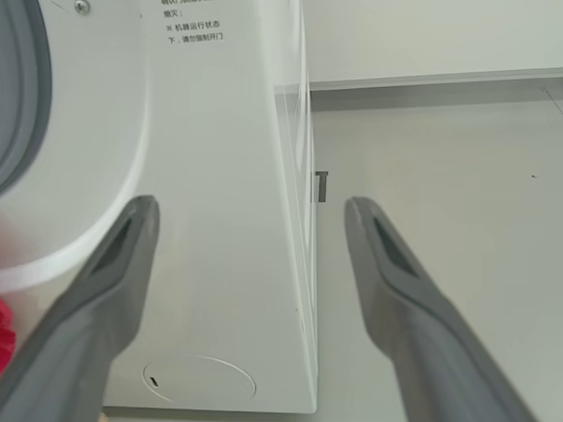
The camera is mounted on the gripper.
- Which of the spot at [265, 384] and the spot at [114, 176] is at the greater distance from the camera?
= spot at [265, 384]
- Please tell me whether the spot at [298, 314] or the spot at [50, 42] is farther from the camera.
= spot at [298, 314]
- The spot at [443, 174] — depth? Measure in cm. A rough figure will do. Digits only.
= 77
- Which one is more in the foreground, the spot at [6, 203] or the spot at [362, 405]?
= spot at [6, 203]
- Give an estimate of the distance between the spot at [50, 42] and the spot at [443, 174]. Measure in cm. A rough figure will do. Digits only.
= 64
